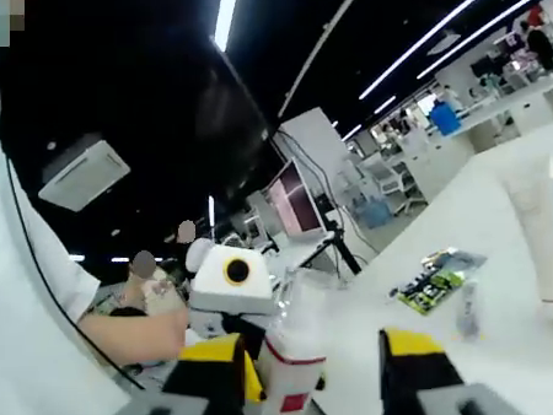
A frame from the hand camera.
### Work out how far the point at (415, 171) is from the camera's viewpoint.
2741 mm.

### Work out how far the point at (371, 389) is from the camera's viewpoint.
258 mm.

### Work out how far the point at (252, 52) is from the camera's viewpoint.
2676 mm.

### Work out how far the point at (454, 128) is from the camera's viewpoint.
2270 mm.

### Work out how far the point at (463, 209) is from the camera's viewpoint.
562 mm.

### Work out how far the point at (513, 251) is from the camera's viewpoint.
282 mm.

